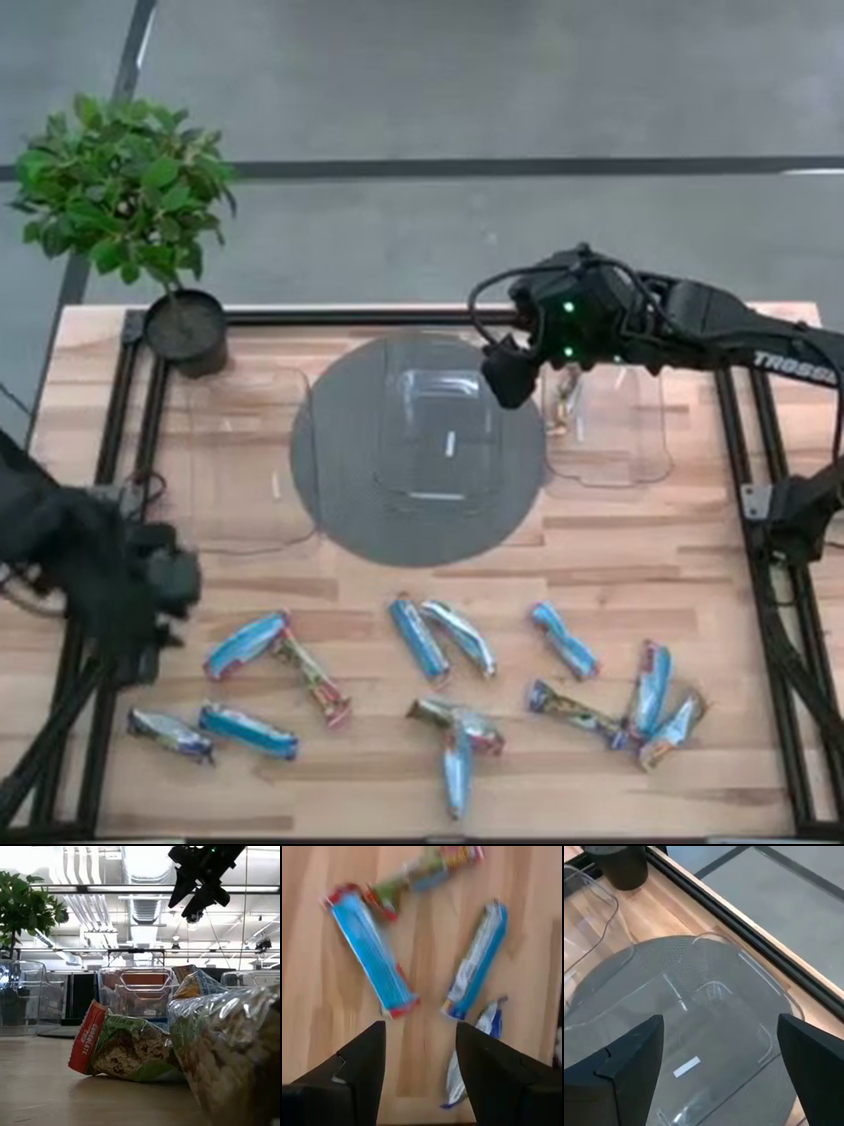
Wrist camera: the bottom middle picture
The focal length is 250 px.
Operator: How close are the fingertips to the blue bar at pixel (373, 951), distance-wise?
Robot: Around 12.7 cm, I'd say.
